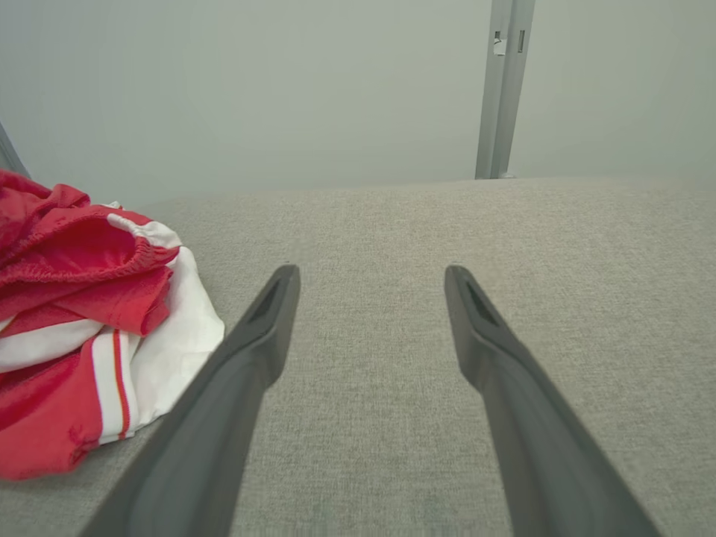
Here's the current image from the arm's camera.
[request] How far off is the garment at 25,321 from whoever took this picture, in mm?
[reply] 197 mm
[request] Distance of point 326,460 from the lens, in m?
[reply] 0.180 m
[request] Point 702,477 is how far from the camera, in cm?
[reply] 15.7 cm
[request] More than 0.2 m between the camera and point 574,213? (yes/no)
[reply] yes
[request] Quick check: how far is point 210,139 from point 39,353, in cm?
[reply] 61.8 cm
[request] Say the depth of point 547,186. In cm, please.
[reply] 40.3 cm
